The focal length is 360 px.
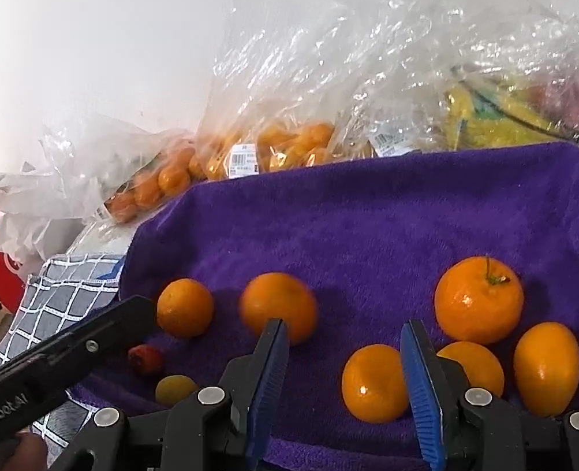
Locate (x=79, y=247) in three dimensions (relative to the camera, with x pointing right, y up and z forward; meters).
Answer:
(-0.298, -0.015, 0.440)

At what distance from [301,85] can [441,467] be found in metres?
0.331

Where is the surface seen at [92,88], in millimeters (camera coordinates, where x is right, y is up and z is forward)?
(-330, 234, 481)

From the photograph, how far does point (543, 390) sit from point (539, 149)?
16.7 cm

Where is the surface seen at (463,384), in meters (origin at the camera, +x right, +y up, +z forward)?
(0.043, -0.038, 0.077)

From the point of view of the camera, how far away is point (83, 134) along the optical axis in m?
0.336

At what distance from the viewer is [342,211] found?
0.882 feet

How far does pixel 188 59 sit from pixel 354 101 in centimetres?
24.3

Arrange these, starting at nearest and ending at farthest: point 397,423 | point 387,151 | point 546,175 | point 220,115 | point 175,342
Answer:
1. point 397,423
2. point 546,175
3. point 175,342
4. point 387,151
5. point 220,115

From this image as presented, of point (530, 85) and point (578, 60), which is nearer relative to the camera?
point (578, 60)

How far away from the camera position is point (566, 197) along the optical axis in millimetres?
172

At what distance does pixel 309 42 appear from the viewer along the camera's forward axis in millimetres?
307

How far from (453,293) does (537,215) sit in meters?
0.101

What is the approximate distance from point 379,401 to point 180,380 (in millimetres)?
113

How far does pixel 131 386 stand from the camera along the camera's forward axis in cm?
20.3

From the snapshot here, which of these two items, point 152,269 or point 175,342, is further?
point 152,269

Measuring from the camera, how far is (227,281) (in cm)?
26.2

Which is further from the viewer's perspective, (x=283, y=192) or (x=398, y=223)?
(x=283, y=192)

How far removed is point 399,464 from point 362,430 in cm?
4.4

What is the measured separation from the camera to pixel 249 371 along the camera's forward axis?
0.090 meters

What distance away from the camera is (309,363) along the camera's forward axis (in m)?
0.184

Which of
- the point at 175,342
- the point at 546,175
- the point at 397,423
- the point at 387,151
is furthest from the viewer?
the point at 387,151

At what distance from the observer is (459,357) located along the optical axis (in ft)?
0.409
